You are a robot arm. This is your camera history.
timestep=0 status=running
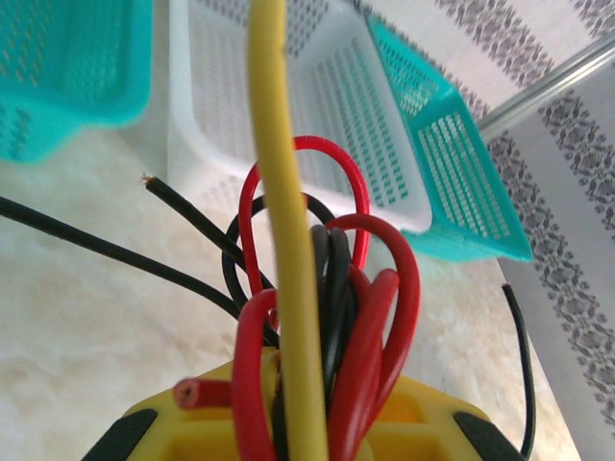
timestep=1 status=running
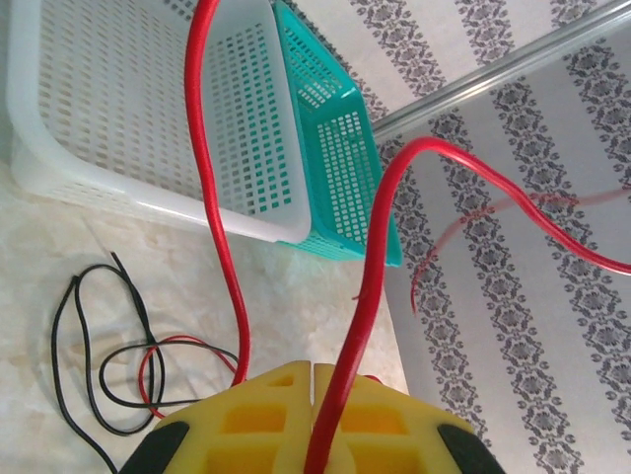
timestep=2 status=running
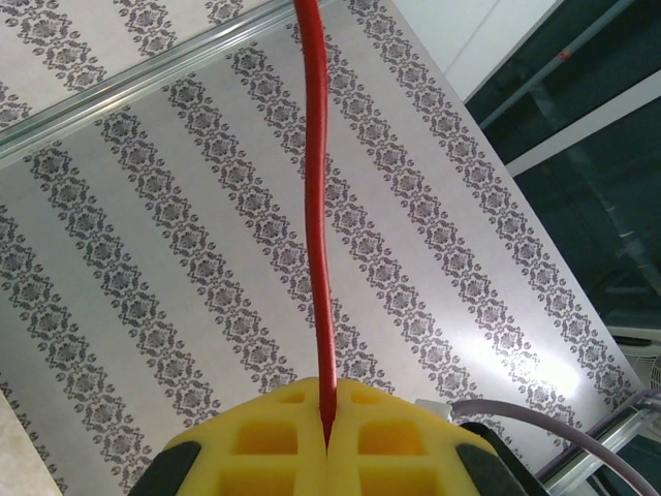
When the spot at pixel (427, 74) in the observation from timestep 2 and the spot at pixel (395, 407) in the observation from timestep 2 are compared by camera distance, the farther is the spot at pixel (427, 74) in the observation from timestep 2.
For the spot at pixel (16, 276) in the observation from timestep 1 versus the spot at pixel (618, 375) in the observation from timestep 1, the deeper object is the spot at pixel (618, 375) in the observation from timestep 1.
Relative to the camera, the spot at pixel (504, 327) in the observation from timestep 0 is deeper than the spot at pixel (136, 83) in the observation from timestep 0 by 41.2 cm.
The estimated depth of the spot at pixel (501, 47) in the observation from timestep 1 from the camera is 74.0 cm.
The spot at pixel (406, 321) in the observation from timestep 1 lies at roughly 82.5 cm from the camera.
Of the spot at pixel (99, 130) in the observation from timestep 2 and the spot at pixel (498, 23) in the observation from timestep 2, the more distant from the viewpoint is the spot at pixel (498, 23) in the observation from timestep 2.
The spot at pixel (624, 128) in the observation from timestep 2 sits 193.6 cm from the camera.
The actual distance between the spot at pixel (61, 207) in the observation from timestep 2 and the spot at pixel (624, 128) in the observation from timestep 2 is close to 232.9 cm.
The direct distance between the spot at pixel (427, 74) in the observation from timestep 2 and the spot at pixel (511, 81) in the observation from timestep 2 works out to 187.2 cm.
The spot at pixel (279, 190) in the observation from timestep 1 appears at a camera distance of 40.7 cm.
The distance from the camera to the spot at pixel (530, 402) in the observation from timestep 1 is 67.9 cm.
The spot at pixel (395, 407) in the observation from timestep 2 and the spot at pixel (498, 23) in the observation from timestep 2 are 229.9 cm apart.
